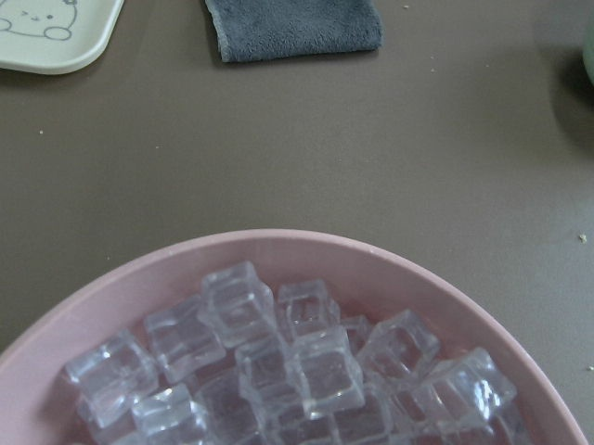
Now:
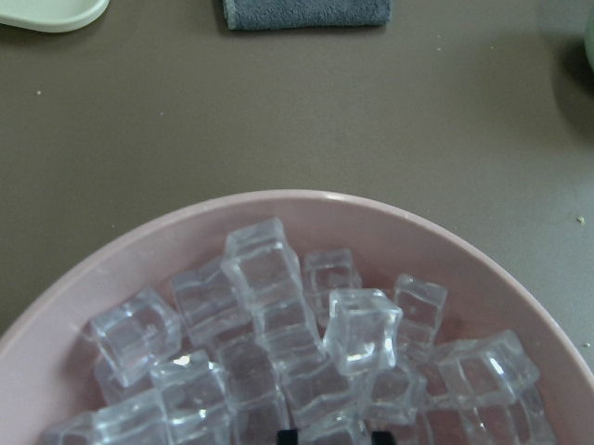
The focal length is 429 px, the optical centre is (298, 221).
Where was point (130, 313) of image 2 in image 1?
[108, 354]
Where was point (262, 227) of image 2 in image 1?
[234, 270]
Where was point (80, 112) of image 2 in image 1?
[78, 149]
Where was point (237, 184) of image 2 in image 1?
[228, 213]
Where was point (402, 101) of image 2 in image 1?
[394, 124]
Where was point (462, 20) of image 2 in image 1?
[457, 39]
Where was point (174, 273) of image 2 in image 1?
[151, 312]
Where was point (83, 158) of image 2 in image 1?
[81, 193]
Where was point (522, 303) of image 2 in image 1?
[495, 339]
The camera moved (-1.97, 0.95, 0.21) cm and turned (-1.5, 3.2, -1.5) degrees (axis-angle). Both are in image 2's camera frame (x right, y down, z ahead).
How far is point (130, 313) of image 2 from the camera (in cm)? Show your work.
In image 1: (108, 354)
Lens distortion: small
Without the rotation = (108, 354) rotated by (1.5, -3.2, 1.5) degrees = (77, 340)
Parallax in x = 77 - 130 = -53 px
Pixels from centre = 77 - 298 = -221 px
Depth = (focal length * move right - pixels from centre * move ahead) / parallax = (429 * (-1.97) - (-221) * 0.21) / (-53) = (-845.13 - (-46.41)) / (-53) = -798.72 / (-53) = 15.1 cm
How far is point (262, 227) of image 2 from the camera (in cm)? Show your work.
In image 1: (234, 270)
Lens distortion: small
Without the rotation = (234, 270) rotated by (1.5, -3.2, 1.5) degrees = (208, 257)
Parallax in x = 208 - 262 = -54 px
Pixels from centre = 208 - 298 = -90 px
Depth = (focal length * move right - pixels from centre * move ahead) / parallax = (429 * (-1.97) - (-90) * 0.21) / (-54) = (-845.13 - (-18.9)) / (-54) = -826.23 / (-54) = 15.3 cm
